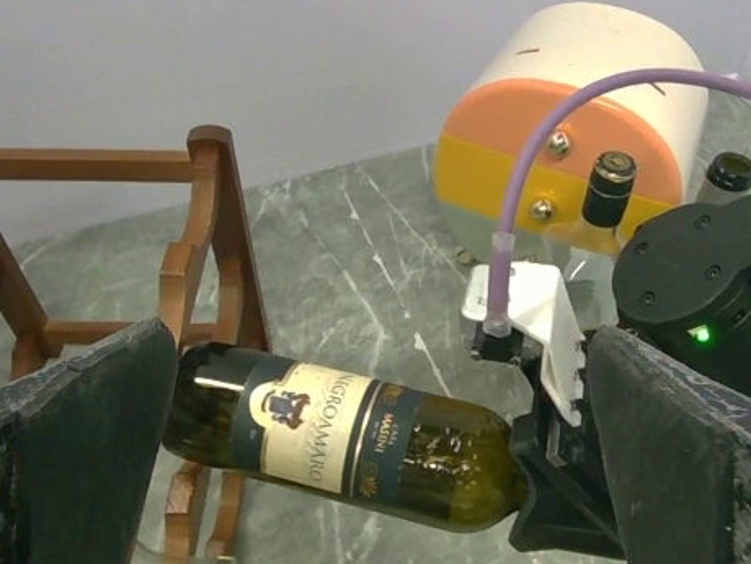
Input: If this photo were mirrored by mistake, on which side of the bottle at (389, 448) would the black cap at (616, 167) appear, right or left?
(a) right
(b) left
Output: (b) left
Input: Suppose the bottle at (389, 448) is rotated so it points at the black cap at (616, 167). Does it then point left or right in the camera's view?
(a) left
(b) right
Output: (b) right
